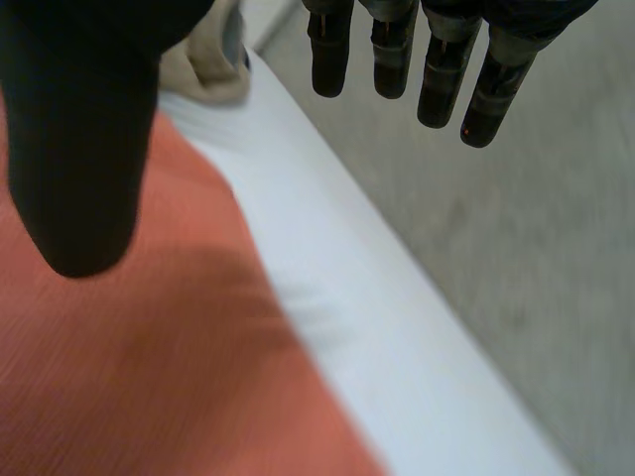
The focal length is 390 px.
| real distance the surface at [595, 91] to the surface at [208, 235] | 561 millimeters |
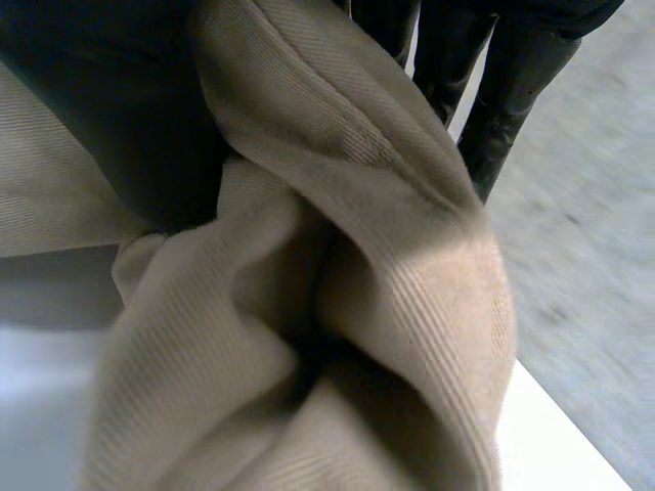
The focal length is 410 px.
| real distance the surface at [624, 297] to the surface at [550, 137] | 214 millimeters |
